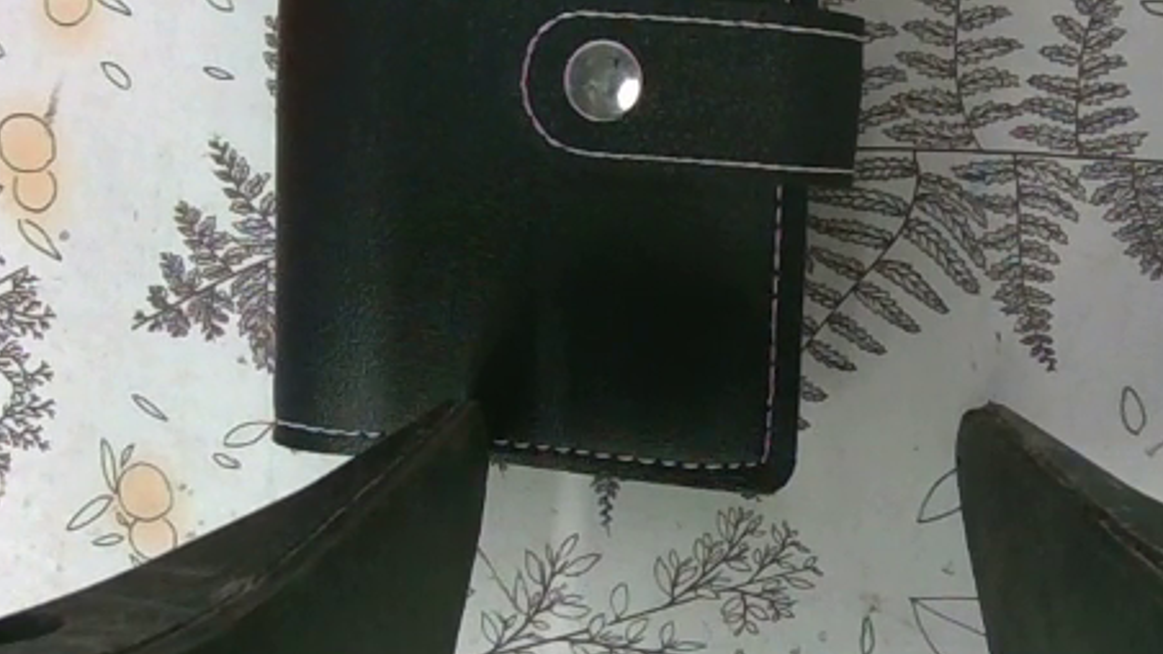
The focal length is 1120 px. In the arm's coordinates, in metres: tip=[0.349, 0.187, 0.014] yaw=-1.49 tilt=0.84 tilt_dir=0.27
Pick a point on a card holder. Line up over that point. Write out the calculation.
Card holder: at (567, 93)
Spot straight below the gripper: (720, 430)
Error right in the picture ≈ -0.018 m
Error up in the picture ≈ 0.044 m
Picture right, in the arm's axes = (cos(yaw), sin(yaw)) = (cos(-1.49), sin(-1.49)) = (0.081, -0.997)
Picture up, in the arm's axes = (-sin(yaw), cos(yaw)) = (0.997, 0.081)
Move = error right · picture right + error up · picture up = -0.018 · (0.081, -0.997) + 0.044 · (0.997, 0.081) = (0.042, 0.022) m
New position = tip + move = (0.349, 0.187) + (0.042, 0.022) = (0.391, 0.209) m
Distance to move = √(0.042² + 0.022²) = 0.047 m
Lined up to begin with (within 0.02 m)? 0.047 ≥ 0.02, so no
